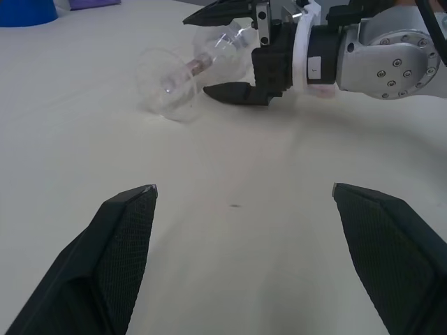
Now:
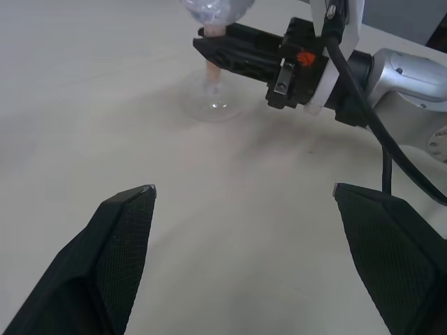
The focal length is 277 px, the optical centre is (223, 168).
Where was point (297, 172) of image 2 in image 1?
[228, 240]
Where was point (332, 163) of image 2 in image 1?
[273, 211]
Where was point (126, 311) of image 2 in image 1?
on the gripper
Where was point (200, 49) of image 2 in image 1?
moved
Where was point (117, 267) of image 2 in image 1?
on the gripper
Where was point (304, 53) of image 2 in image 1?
moved
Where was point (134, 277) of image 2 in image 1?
on the gripper
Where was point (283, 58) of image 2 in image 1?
moved
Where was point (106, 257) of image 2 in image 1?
on the gripper
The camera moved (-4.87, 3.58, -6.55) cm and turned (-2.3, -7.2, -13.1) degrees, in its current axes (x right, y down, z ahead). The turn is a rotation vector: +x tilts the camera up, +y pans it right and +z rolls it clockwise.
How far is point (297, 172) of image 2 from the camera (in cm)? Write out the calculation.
In image 1: (228, 240)
Lens distortion: small
Without the rotation = (228, 240) rotated by (2.3, 7.2, 13.1) degrees = (247, 232)
Disparity in y = 232 - 172 = 60 px
Pixels from centre = 232 - 168 = 64 px
Depth = (focal length * move down - pixels from centre * move ahead) / disparity = (277 * 3.58 - 64 * (-6.55)) / 60 = (991.66 - (-419.2)) / 60 = 1410.86 / 60 = 23.5 cm
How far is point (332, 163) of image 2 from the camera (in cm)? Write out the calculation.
In image 1: (273, 211)
Lens distortion: small
Without the rotation = (273, 211) rotated by (2.3, 7.2, 13.1) degrees = (299, 215)
Disparity in y = 215 - 163 = 52 px
Pixels from centre = 215 - 168 = 47 px
Depth = (focal length * move down - pixels from centre * move ahead) / disparity = (277 * 3.58 - 47 * (-6.55)) / 52 = (991.66 - (-307.85)) / 52 = 1299.51 / 52 = 25.0 cm
